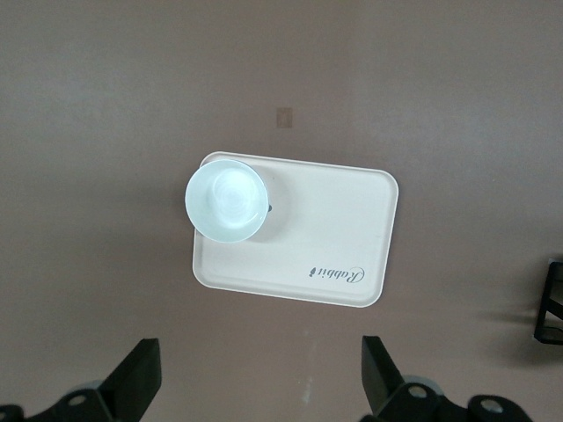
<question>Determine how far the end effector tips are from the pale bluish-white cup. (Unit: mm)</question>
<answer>378</answer>
